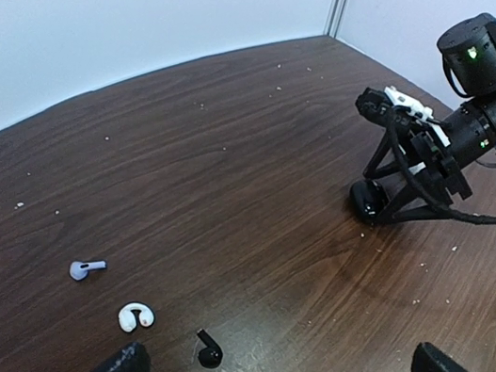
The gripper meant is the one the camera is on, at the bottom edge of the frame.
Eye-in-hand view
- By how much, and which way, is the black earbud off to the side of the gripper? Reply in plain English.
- Estimate: 52mm to the left.
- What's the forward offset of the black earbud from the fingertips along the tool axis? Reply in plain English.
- 88mm or so.
